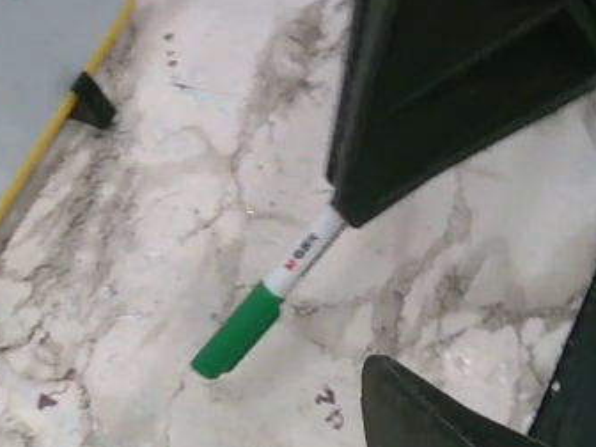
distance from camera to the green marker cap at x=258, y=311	0.234 metres
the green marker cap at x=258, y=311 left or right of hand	Right
